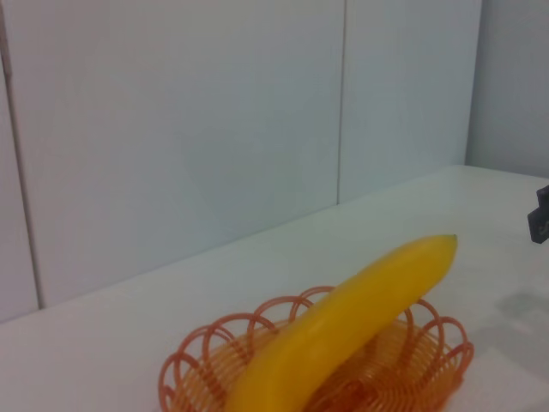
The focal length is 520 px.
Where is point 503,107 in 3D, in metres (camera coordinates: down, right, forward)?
(-0.158, 0.369, 0.828)

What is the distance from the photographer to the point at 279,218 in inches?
23.79

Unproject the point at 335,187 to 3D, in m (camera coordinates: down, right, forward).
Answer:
(-0.027, 0.086, 0.666)

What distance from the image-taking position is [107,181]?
1.425 ft

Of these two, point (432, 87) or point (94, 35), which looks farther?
point (432, 87)

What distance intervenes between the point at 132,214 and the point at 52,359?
145mm

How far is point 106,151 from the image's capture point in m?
0.427

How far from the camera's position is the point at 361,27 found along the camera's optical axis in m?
0.608

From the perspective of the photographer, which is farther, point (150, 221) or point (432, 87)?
point (432, 87)

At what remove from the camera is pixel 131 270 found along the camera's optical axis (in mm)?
475

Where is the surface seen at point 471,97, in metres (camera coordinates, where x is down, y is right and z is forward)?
(-0.180, 0.328, 0.854)

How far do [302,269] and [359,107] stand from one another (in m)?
0.256

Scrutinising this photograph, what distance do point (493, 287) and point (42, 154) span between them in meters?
0.385

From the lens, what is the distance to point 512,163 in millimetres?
854

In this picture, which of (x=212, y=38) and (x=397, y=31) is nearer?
(x=212, y=38)

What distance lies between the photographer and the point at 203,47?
18.25 inches

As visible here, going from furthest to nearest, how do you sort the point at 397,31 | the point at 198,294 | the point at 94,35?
1. the point at 397,31
2. the point at 198,294
3. the point at 94,35

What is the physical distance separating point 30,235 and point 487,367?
1.118 ft

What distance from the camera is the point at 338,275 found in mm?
480

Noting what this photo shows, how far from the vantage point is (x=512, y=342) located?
375 millimetres

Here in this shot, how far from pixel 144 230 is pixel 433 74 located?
1.611ft

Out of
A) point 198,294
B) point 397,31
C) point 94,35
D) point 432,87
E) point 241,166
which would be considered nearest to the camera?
point 94,35

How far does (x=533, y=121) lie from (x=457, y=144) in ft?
0.376
